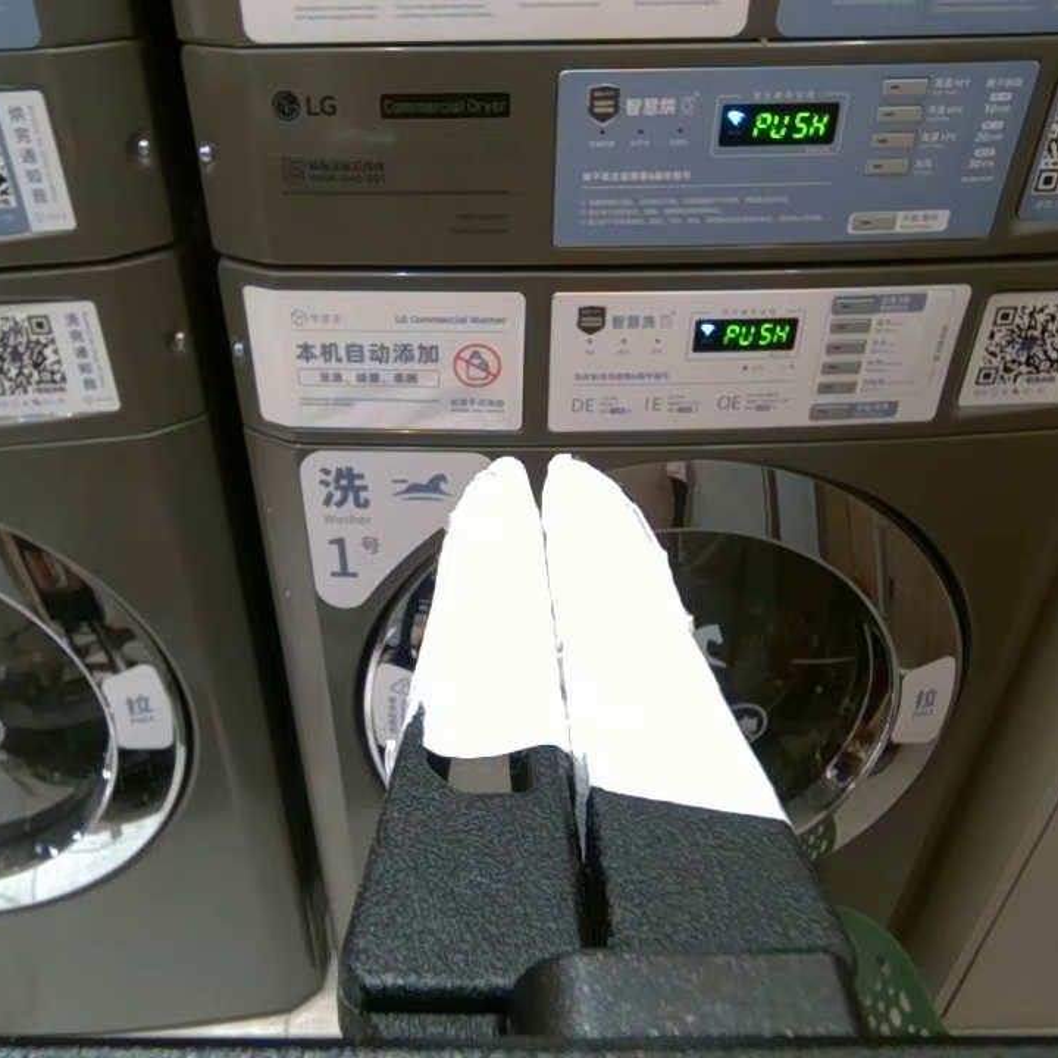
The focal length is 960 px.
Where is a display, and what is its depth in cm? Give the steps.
Location: (758, 122)
Opposite edges: (719, 124), (836, 124)
Apparent span = 836 - 719 = 117 px
Physical span ~ 6.7 cm
Depth = focal length * physical span / apparent span = 960 * 6.7 / 117 = 55.0 cm
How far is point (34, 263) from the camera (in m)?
0.615
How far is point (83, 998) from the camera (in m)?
1.107
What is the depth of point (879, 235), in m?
0.584
